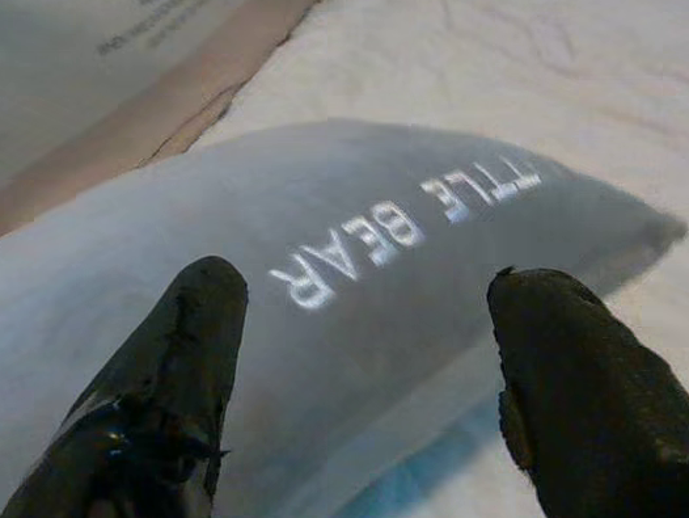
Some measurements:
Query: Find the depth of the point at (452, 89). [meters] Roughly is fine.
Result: Its depth is about 0.62 m.
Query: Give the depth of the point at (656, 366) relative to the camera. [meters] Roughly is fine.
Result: Roughly 0.07 m.
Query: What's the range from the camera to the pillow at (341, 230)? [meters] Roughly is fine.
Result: It's about 0.21 m away.
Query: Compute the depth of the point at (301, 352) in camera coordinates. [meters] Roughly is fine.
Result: Maybe 0.18 m.
